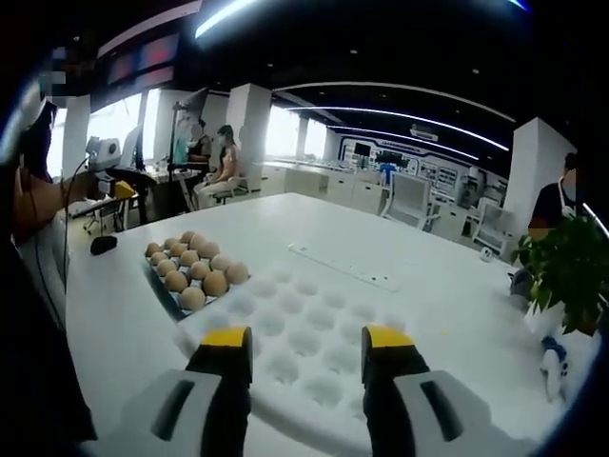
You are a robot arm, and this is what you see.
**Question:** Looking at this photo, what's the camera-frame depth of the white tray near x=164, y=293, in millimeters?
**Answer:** 284 millimeters

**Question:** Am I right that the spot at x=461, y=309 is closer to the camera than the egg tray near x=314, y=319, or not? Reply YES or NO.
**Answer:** NO

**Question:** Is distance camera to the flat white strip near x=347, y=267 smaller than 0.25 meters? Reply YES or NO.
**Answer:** NO

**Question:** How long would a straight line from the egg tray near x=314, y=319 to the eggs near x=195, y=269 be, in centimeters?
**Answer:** 20.7 centimeters

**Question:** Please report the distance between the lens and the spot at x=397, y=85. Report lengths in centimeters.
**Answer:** 268.4 centimeters

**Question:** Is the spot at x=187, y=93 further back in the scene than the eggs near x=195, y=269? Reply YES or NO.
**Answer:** YES

